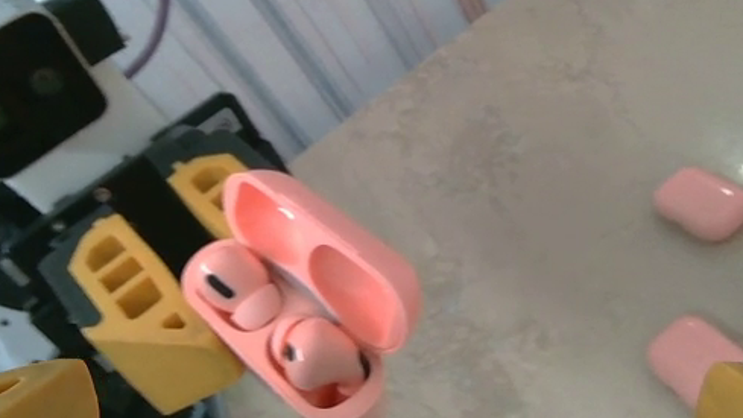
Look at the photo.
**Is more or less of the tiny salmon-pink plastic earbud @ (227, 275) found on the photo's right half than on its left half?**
Less

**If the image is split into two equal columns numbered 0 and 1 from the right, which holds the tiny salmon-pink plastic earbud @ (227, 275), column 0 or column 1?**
Column 1

